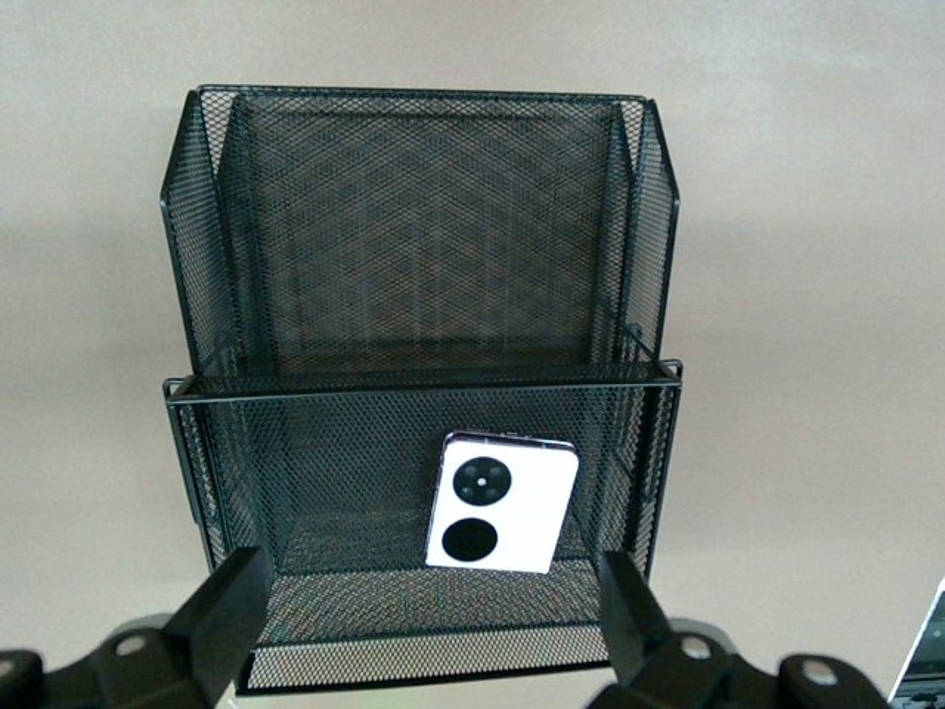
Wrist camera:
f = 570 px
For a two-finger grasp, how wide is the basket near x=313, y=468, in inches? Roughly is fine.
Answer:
10 inches
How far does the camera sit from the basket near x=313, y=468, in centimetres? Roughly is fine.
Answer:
45 centimetres
